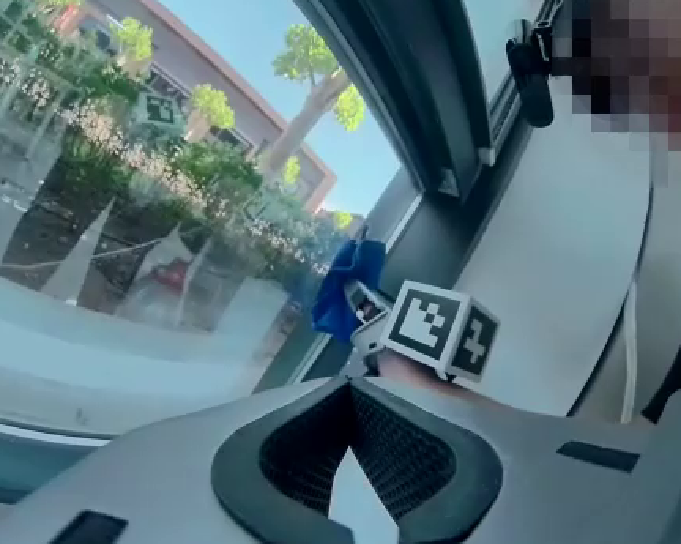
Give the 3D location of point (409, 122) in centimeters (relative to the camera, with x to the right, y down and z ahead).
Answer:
(9.1, -19.8, 27.6)

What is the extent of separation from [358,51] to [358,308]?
28.8 centimetres

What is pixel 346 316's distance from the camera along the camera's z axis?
0.319 metres

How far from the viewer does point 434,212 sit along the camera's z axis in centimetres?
38.7

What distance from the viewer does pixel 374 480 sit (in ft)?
0.286

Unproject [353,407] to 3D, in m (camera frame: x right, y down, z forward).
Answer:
(0.006, 0.061, 0.099)

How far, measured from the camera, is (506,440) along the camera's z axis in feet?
0.175

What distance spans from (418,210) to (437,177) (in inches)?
2.62

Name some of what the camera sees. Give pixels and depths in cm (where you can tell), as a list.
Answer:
- cloth [341,284]: 32.7 cm
- glass [71,177]

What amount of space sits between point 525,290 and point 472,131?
0.810ft

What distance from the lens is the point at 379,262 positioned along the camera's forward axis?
1.073ft

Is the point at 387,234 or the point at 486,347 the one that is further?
the point at 387,234

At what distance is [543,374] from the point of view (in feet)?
0.818

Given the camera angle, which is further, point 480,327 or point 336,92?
point 336,92

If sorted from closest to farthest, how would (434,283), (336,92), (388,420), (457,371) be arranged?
1. (388,420)
2. (457,371)
3. (336,92)
4. (434,283)

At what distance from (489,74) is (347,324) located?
50.1 centimetres

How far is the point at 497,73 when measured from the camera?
0.319 metres

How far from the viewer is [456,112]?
25.3cm
